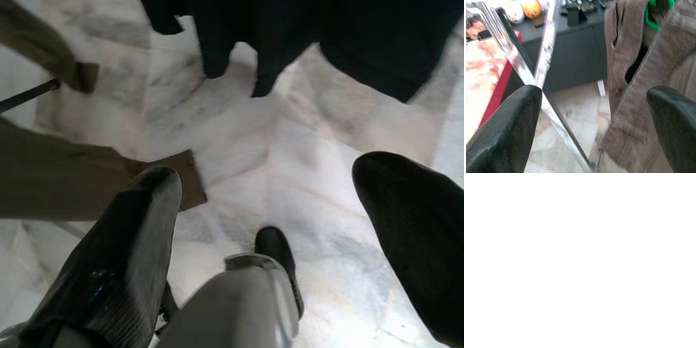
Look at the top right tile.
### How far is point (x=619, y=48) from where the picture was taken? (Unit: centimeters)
25.7

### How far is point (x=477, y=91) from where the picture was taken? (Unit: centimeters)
27.4

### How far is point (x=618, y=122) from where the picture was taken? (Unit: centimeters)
20.0

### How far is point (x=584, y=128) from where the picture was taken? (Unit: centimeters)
94.6

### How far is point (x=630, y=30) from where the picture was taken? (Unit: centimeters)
23.3

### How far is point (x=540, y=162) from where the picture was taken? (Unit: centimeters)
86.1

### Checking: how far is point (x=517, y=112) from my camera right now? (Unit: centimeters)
6.8

